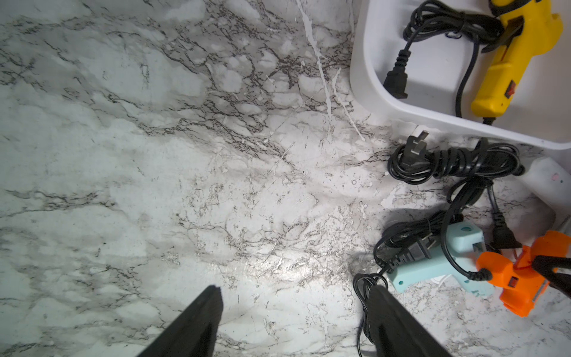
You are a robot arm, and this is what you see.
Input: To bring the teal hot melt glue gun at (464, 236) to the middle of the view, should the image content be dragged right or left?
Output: left
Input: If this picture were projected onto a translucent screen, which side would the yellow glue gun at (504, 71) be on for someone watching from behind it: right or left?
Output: left
